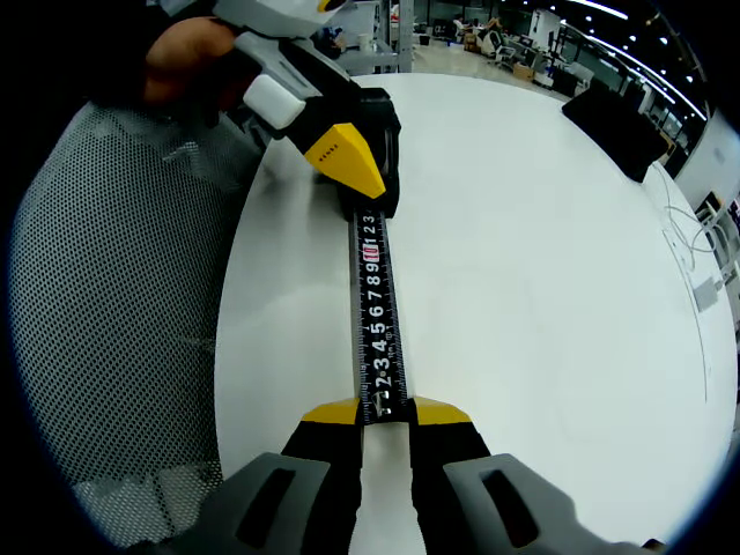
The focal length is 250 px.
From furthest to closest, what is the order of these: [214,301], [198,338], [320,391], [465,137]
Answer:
[465,137] → [214,301] → [198,338] → [320,391]

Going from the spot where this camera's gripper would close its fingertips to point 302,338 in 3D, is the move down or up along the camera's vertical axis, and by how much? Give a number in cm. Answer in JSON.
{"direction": "up", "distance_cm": 2.9}

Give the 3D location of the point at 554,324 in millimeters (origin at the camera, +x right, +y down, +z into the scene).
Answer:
(121, 28, 138)

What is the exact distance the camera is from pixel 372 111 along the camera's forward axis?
0.124m

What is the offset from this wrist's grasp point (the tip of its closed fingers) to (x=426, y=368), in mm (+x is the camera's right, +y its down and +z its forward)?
(22, -14, 7)

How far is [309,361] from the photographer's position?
0.136m

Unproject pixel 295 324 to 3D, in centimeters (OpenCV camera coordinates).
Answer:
(-5.3, 2.5, 14.7)

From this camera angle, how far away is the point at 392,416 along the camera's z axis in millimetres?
110

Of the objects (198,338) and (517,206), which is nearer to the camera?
(198,338)

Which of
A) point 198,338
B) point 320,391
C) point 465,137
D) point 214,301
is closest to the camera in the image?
point 320,391

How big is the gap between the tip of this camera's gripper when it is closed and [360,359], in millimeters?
27

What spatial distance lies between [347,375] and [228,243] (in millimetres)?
167

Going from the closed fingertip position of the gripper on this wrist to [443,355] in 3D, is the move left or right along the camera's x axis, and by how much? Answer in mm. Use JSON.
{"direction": "right", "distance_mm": 33}

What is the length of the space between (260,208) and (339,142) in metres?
0.118

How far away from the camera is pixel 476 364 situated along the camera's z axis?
131 mm

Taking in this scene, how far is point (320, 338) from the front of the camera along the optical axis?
0.142m

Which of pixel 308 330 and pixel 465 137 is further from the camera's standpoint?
pixel 465 137

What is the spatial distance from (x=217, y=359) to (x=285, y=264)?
8.4 centimetres

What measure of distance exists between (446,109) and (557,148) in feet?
0.559

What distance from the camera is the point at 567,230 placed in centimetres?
17.4

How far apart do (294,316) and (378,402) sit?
0.076 meters

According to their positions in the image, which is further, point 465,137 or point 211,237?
point 465,137

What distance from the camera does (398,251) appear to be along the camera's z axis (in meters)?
0.167

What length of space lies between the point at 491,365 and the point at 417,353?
0.046 m

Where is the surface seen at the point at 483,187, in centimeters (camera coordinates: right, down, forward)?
(9.4, -8.7, 19.5)

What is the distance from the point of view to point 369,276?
14.6 cm

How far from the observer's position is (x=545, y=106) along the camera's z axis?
322 millimetres
